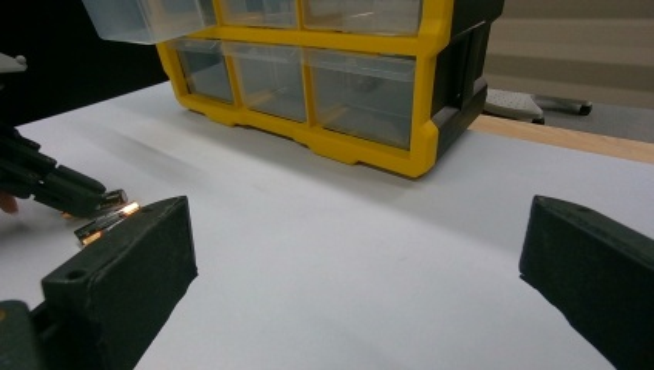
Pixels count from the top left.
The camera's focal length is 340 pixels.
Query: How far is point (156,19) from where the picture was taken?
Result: I'd estimate 32.3 cm.
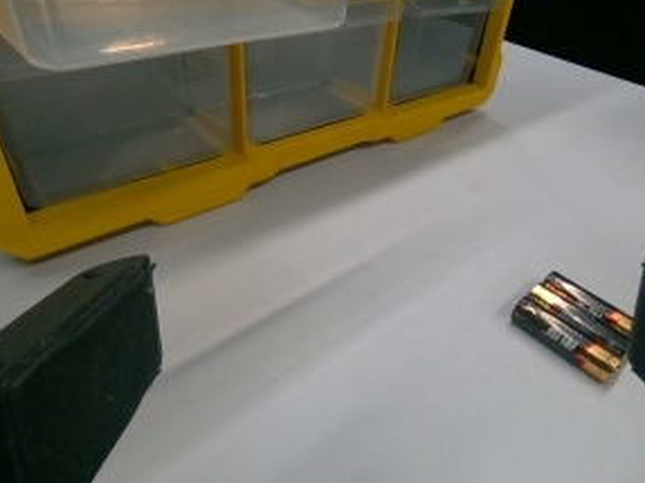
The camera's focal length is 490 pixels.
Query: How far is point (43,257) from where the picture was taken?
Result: I'd estimate 25.2 cm.
